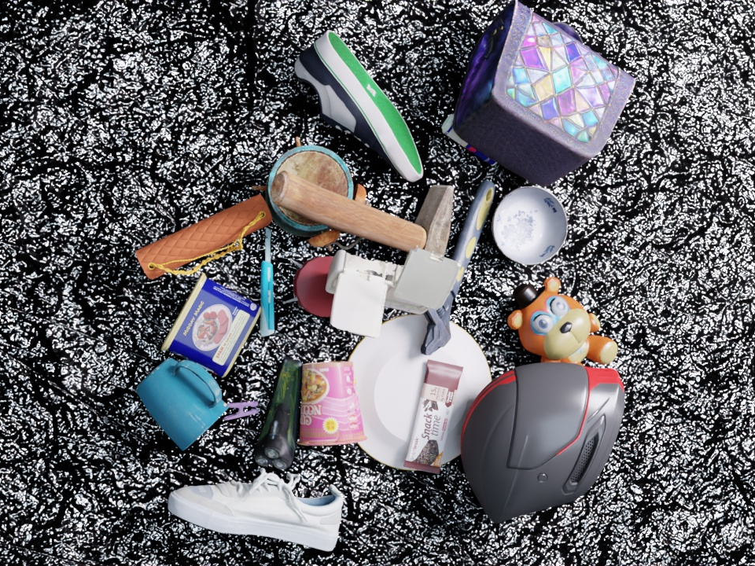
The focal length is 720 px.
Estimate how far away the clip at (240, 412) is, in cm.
100.7
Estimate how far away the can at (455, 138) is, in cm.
104.7
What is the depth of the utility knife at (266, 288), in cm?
100.6
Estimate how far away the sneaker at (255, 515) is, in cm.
98.2
